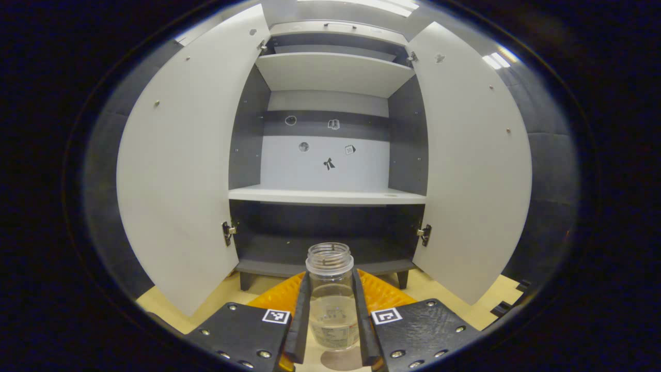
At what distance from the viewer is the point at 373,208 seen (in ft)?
2.034

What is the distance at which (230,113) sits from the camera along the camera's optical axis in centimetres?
28.9

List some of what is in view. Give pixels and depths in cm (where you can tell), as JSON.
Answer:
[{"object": "round grey coaster", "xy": [341, 360]}, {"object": "cabinet", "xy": [330, 196], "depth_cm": 34.8}]

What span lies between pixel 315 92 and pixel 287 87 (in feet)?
0.400

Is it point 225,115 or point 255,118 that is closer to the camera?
point 225,115

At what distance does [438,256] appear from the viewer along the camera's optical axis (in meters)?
0.295

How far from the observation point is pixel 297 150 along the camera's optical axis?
0.605 metres

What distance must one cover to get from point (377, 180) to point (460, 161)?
0.398 m

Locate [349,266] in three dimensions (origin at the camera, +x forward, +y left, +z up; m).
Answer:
(0.123, -0.017, -0.074)

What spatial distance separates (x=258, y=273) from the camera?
1.114 ft

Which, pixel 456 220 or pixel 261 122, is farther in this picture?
pixel 261 122

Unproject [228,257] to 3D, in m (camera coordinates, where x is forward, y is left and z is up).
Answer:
(0.304, 0.238, -0.183)

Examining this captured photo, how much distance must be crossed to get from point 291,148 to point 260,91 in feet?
0.926

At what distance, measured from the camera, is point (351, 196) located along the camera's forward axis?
0.368m

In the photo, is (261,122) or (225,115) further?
(261,122)

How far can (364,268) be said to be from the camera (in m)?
0.384

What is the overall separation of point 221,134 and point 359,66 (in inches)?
18.76

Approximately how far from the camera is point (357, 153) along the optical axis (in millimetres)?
625
